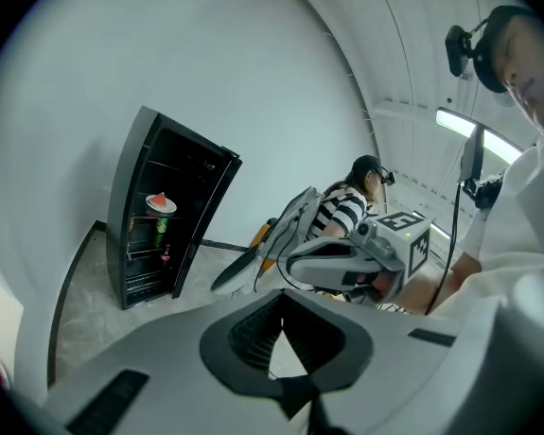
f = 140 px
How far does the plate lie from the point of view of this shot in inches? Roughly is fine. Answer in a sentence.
From where the picture was taken, the plate is about 26 in away.

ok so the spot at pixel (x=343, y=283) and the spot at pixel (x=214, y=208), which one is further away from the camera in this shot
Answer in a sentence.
Ranking the spot at pixel (x=343, y=283) and the spot at pixel (x=214, y=208) by depth, the farther comes out as the spot at pixel (x=214, y=208).

